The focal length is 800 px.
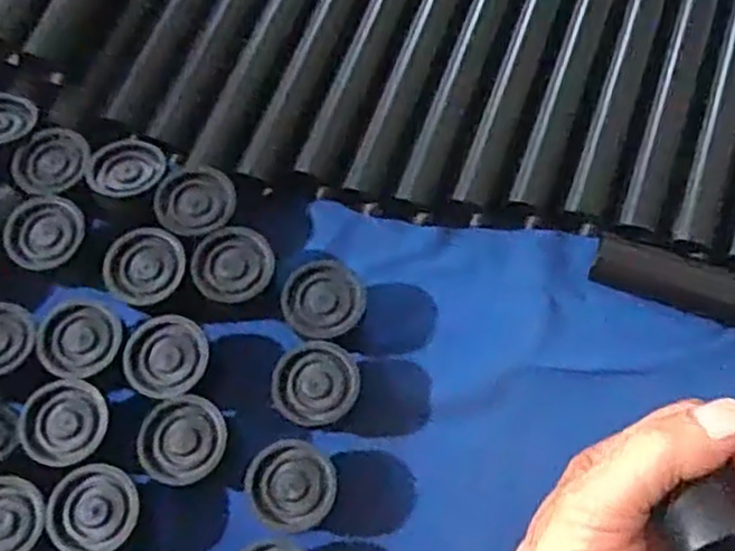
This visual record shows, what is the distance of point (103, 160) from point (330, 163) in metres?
0.107

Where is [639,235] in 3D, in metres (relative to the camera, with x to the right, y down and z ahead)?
(0.126, -0.019, 0.368)

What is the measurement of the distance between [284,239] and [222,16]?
130 mm

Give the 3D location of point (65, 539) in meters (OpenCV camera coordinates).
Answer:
(-0.118, 0.103, 0.316)

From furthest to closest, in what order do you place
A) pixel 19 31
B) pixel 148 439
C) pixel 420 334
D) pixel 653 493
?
1. pixel 19 31
2. pixel 420 334
3. pixel 148 439
4. pixel 653 493

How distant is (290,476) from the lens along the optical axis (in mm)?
321

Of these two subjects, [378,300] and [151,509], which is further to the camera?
[378,300]

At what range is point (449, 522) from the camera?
338mm

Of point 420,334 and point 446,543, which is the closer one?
point 446,543

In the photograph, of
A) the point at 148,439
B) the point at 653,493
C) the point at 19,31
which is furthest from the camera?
the point at 19,31

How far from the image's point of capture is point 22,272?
14.25 inches

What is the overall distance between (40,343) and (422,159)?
0.624 feet

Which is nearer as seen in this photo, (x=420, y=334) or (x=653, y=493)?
(x=653, y=493)

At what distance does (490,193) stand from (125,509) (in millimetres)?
213

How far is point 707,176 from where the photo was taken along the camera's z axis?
0.376 m

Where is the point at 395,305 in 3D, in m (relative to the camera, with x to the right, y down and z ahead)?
(0.013, 0.014, 0.374)

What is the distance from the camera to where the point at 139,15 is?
42.7 centimetres

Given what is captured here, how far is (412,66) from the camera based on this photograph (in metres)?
0.409

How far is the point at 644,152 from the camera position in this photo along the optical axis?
0.382m

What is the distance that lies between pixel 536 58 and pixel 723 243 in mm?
130

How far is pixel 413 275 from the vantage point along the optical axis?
0.380 m

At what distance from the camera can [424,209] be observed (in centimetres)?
38.5

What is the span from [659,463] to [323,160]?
0.212 m
